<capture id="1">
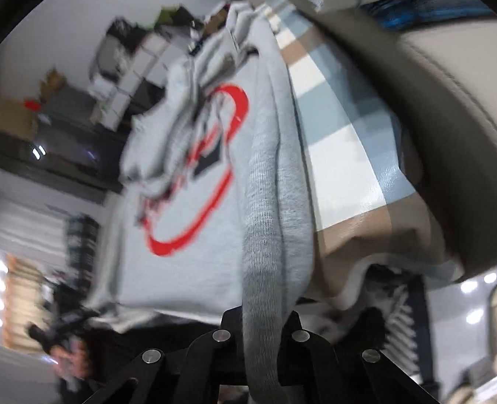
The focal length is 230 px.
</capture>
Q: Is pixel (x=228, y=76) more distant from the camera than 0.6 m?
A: No.
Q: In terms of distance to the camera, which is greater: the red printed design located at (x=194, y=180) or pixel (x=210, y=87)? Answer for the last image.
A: Pixel (x=210, y=87).
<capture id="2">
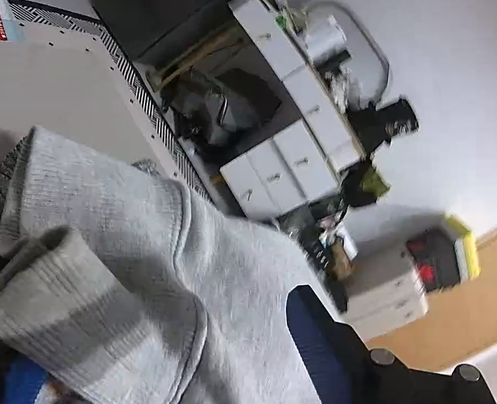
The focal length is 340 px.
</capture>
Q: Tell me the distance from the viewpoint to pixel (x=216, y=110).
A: Approx. 1.427 m.
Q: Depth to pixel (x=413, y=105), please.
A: Approx. 1.579 m.
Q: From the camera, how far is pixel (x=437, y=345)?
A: Approx. 1.875 m.
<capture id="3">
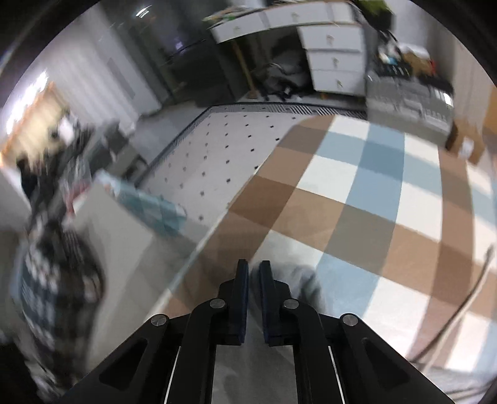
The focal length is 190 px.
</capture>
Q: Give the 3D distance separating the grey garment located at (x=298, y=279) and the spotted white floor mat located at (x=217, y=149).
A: Approx. 1.064 m.
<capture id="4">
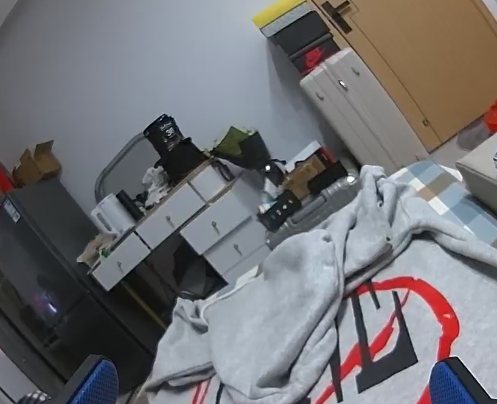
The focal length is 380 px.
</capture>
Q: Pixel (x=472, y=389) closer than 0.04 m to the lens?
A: No.
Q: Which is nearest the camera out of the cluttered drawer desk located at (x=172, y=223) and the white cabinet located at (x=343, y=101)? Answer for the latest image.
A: The white cabinet.
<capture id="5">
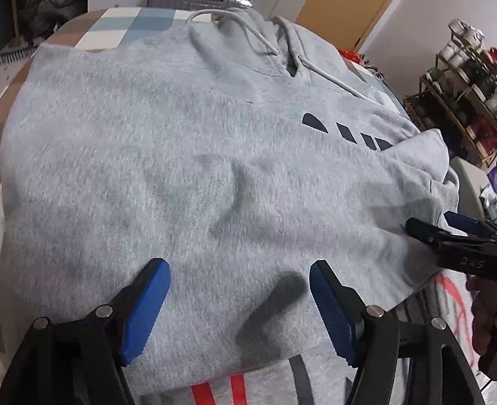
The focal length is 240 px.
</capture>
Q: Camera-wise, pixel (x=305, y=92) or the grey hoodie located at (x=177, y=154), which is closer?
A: The grey hoodie located at (x=177, y=154).
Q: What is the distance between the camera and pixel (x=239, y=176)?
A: Approx. 0.136 m.
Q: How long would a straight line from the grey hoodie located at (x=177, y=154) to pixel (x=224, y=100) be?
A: Approx. 0.059 m.
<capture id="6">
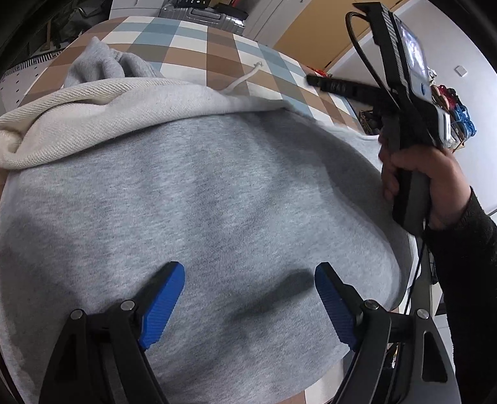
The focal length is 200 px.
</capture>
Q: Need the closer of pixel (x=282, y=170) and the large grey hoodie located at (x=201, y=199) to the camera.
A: The large grey hoodie located at (x=201, y=199).
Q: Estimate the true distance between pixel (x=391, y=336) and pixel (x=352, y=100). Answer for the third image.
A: Approx. 1.217 m.
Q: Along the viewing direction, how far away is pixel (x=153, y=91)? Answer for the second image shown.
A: Approx. 1.480 m.
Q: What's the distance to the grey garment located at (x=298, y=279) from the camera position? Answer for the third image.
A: Approx. 0.146 m.
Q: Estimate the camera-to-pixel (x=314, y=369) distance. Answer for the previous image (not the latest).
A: Approx. 0.125 m.
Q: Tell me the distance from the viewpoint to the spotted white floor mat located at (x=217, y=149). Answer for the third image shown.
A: Approx. 1.081 m.
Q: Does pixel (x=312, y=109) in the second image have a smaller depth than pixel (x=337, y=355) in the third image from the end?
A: No.
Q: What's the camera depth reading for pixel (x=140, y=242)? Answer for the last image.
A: Approx. 0.092 m.
